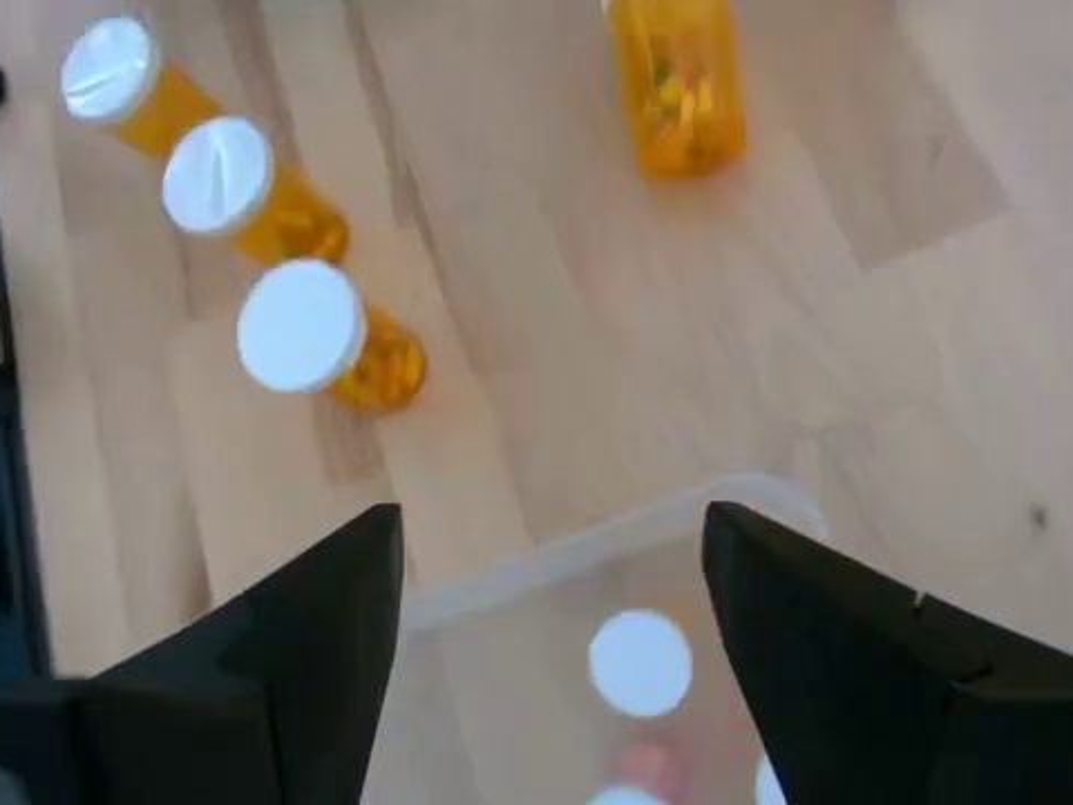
Is the white cap seen at <302, 325> most distant from the right or left edge of the photo?
A: right B: left
Answer:
A
Looking at this photo's reflection in a mirror, which side of the picture is the white cap seen at <302, 325> on, left or right?
A: left B: right
Answer:
B
In a coordinate system for this image where y increases upward, would the bottle seen at <673, 34> get a lower y value than the white cap seen at <302, 325>?
A: no B: yes
Answer:
A
